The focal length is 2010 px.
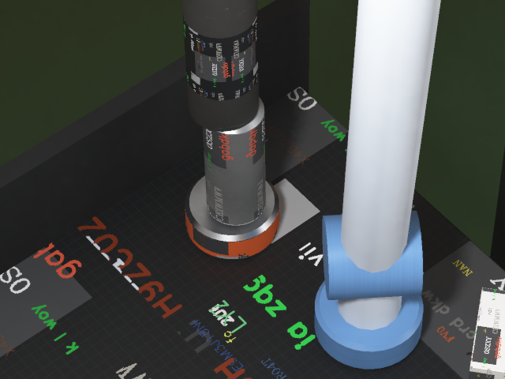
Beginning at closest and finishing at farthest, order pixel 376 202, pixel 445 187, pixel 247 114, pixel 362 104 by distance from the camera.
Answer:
pixel 362 104
pixel 376 202
pixel 247 114
pixel 445 187

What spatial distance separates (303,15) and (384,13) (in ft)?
1.81

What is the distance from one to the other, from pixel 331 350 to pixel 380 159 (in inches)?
11.74

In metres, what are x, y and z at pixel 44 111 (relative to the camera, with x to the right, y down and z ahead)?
(-0.298, -0.112, 2.882)

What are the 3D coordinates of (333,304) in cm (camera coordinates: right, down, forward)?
(7.0, 9.9, 173.3)

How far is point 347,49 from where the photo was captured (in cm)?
294.9

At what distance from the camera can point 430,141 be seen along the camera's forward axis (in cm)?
283.8

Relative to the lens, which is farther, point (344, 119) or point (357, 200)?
point (344, 119)

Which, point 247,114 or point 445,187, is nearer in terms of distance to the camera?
point 247,114

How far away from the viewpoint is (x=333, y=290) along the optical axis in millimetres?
1653

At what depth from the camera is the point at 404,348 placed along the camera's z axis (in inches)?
67.79

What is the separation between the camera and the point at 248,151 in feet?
5.60

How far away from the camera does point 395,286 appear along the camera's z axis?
5.426 feet

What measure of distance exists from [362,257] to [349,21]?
139.3 centimetres

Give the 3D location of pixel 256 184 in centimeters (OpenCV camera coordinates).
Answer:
(0.4, -0.4, 174.9)

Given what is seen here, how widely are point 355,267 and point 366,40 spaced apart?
0.33 meters

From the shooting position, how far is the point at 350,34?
2.97m

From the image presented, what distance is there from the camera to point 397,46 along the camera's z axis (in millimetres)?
1342

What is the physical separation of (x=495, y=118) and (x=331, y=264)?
1263 millimetres

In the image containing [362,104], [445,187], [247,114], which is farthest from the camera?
[445,187]

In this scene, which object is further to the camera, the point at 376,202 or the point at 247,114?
the point at 247,114

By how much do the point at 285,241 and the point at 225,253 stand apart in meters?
0.06

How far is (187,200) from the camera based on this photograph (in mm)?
1808
